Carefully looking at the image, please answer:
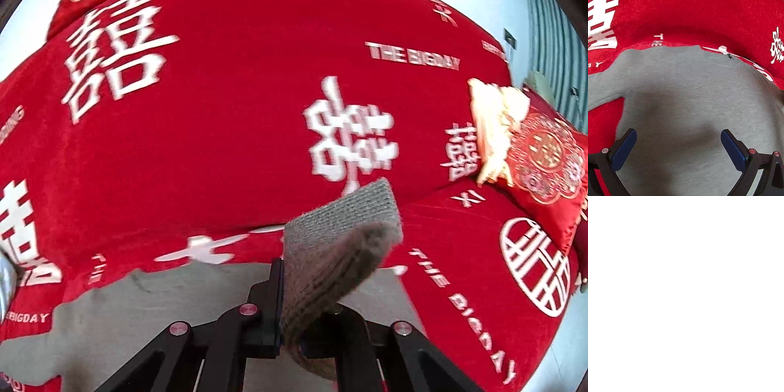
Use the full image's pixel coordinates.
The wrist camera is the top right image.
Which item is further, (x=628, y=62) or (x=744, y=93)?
(x=744, y=93)

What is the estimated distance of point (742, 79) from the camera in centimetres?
24.1

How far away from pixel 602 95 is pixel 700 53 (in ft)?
0.864

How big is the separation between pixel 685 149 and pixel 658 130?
4.4 centimetres

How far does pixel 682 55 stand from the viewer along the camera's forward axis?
24.2cm

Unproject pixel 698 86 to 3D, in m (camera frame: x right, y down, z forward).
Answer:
(0.025, -0.022, 0.190)

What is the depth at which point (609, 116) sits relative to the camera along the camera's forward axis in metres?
0.130

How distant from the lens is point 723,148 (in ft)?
0.436

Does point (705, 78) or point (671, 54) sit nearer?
point (705, 78)

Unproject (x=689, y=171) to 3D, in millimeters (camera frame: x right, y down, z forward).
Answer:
(7, 98, 109)

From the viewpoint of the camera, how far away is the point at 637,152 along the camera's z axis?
0.352 ft

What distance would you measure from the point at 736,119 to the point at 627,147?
6.79 inches

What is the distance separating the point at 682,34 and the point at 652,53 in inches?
6.05

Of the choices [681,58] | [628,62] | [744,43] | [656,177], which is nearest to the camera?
[656,177]

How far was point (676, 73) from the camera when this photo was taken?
0.653ft

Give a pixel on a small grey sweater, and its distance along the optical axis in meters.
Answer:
(685, 95), 0.172 meters

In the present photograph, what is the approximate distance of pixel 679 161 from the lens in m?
0.114

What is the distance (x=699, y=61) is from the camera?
0.794 ft
